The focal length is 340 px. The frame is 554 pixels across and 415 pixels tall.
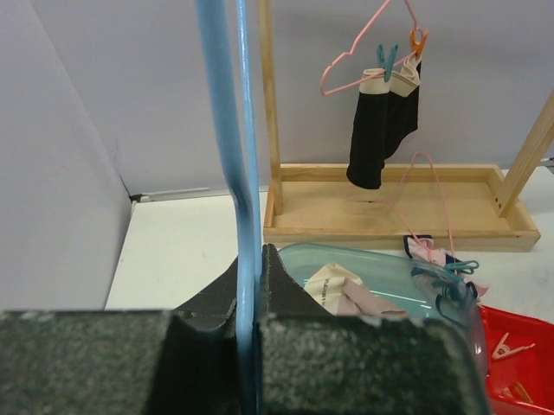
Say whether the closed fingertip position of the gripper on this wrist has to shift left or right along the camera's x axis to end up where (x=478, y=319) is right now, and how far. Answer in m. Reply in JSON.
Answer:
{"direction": "right", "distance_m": 0.326}

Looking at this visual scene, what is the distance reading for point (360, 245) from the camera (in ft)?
2.414

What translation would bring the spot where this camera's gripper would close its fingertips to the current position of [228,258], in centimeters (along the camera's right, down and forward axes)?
(-9.4, 8.3, 58.3)

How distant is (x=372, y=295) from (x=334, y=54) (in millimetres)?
483

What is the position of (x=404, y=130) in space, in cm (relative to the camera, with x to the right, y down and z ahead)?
(30.4, -19.1, 79.6)

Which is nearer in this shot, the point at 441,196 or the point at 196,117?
the point at 196,117

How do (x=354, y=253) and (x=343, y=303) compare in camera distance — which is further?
(x=354, y=253)

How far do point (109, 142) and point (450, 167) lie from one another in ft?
2.730

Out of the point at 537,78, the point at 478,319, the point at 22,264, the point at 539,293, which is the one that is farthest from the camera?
the point at 537,78

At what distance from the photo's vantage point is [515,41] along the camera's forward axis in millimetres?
697

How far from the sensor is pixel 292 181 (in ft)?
2.960

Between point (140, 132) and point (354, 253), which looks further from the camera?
point (140, 132)

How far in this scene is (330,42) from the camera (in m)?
0.679

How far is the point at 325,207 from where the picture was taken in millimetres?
831

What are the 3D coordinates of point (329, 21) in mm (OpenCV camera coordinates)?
(104, -366, 650)

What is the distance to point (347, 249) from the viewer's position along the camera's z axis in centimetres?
73.6

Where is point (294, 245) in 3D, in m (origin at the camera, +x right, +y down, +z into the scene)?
(0.042, 0.074, 0.733)

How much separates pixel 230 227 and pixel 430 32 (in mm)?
591

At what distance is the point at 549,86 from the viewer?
77.7 centimetres

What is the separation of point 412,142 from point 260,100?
1.349 feet

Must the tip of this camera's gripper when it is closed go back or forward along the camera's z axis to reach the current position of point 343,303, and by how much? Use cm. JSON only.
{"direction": "forward", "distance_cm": 44.6}

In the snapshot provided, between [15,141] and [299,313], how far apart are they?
0.591 meters

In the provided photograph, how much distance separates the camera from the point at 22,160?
0.512 meters

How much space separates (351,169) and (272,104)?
0.632 ft

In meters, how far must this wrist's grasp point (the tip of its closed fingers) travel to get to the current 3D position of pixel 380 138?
0.521

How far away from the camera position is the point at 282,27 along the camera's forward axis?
652mm

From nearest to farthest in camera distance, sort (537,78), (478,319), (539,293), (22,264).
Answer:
1. (22,264)
2. (478,319)
3. (539,293)
4. (537,78)
